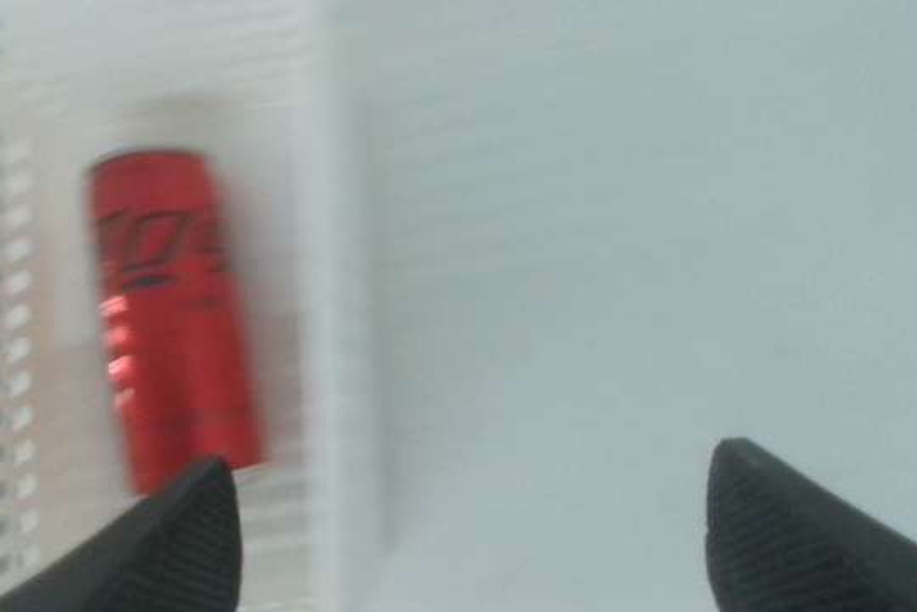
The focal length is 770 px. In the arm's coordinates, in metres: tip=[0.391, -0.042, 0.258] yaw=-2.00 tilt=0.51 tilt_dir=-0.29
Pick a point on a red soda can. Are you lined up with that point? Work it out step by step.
Red soda can: pixel (170, 323)
Where the gripper would land: (508, 430)
Gap right in the image ≈ -0.132 m
Gap up in the image ≈ 0.052 m
Image right, in the arm's axes = (cos(yaw), sin(yaw)) = (cos(-2.00), sin(-2.00)) = (-0.416, -0.909)
Image up, in the arm's axes = (-sin(yaw), cos(yaw)) = (0.909, -0.416)
Move = gap right × image right + gap up × image up = -0.132 × (-0.416, -0.909) + 0.052 × (0.909, -0.416) = (0.102, 0.098) m
New position = tip + move = (0.391, -0.042) + (0.102, 0.098) = (0.493, 0.056) m
Length of the move = √(0.102² + 0.098²) = 0.141 m
Lined up (within 0.02 m)? 0.141 ≥ 0.02, so no
